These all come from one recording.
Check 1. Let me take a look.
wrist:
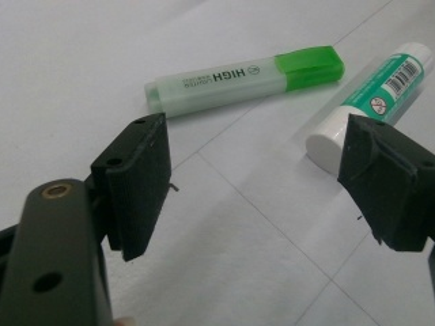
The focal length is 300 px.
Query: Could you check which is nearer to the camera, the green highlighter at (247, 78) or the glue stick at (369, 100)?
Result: The glue stick.
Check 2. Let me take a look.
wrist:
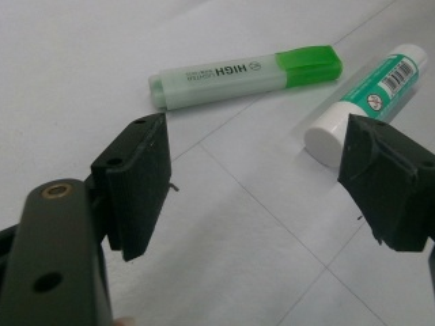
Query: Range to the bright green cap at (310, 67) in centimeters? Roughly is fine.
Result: 18 cm.
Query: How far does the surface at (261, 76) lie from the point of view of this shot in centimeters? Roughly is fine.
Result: 18 cm.
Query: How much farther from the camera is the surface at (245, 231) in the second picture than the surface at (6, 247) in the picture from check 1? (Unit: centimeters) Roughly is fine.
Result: 7 cm.
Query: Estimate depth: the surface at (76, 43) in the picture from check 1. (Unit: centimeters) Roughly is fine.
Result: 21 cm.
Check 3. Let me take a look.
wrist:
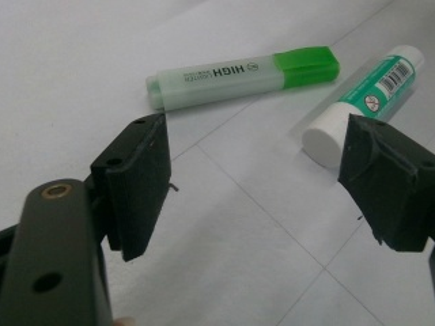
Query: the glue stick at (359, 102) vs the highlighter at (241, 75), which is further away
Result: The highlighter.
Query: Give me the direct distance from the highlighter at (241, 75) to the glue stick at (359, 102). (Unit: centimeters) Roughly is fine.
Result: 7 cm.
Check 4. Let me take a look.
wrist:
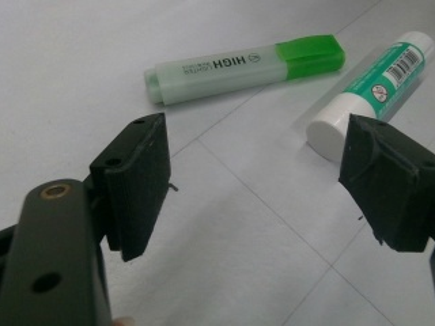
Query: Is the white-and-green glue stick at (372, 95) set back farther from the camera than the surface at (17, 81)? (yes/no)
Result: No.
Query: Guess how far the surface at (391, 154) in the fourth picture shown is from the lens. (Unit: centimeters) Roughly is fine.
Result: 8 cm.
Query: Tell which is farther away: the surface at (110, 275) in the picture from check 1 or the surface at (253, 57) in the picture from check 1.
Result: The surface at (253, 57) in the picture from check 1.
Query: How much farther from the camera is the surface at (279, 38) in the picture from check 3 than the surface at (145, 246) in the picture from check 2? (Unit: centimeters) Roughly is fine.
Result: 12 cm.
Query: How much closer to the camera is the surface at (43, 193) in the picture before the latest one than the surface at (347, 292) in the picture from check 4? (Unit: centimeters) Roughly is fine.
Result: 4 cm.
